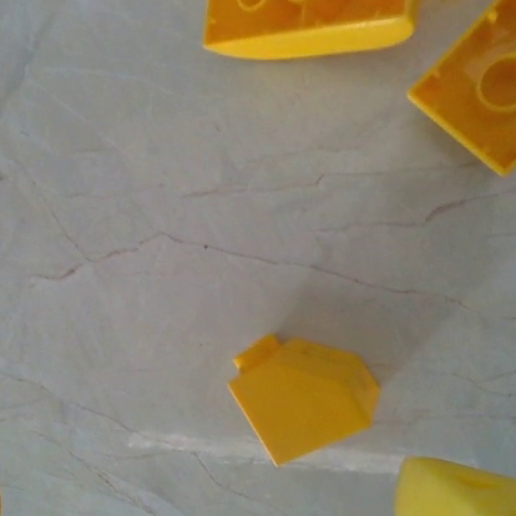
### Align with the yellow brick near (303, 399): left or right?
right

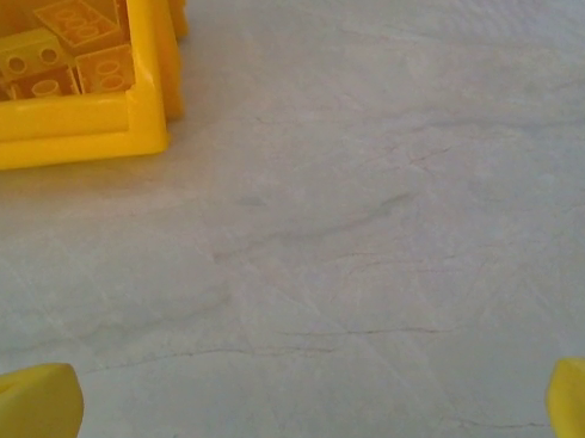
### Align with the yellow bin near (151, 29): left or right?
left

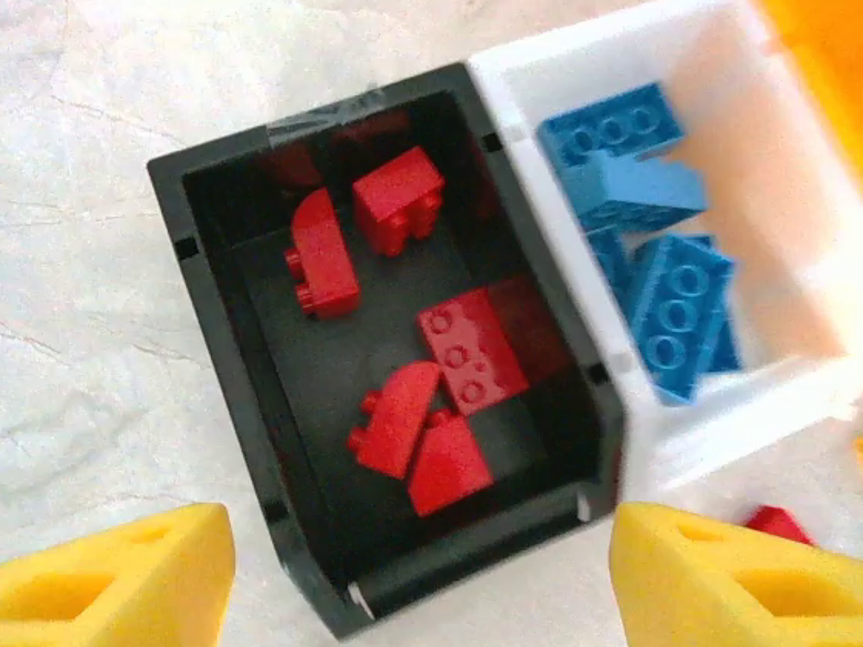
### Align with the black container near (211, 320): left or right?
left

